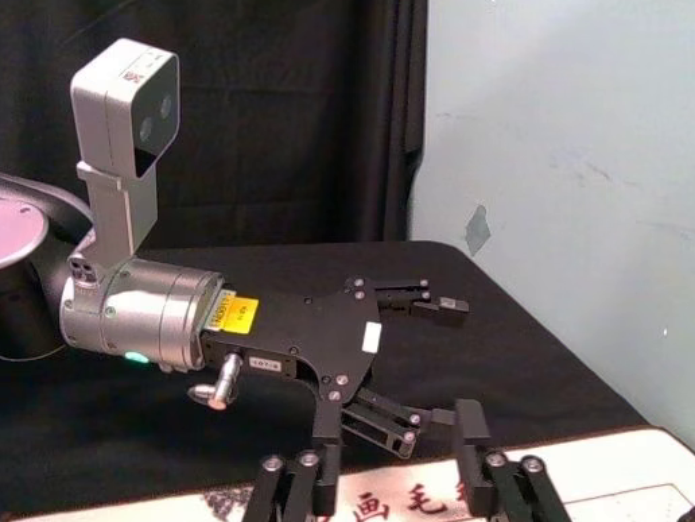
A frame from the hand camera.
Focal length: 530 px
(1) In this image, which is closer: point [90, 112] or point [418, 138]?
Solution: Point [90, 112]
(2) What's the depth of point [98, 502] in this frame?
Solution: Around 34.3 centimeters
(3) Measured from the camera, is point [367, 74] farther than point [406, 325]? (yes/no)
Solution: Yes
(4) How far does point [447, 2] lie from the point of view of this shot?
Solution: Around 76.8 centimeters
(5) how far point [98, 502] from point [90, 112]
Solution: Around 26.1 centimeters
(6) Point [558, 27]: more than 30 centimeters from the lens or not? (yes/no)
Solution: Yes
